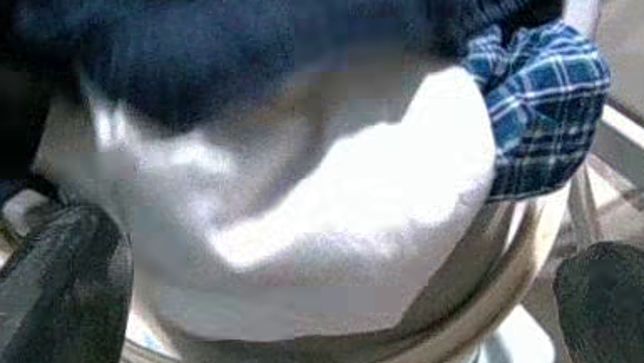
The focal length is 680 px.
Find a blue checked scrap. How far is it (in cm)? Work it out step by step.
Pixel: (546, 79)
Opposite edges: (490, 116), (605, 94)
Apparent span = √((605 − 490)² + (116 − 94)²) = 117 px
Physical span ≈ 4.4 cm
Distance from the camera = focal length × physical span / apparent span = 680 × 4.4 / 117 = 25.6 cm
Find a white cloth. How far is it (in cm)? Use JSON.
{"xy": [300, 216], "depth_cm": 22.8}
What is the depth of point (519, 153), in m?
0.240
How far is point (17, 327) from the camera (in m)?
0.068
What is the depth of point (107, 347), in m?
0.088
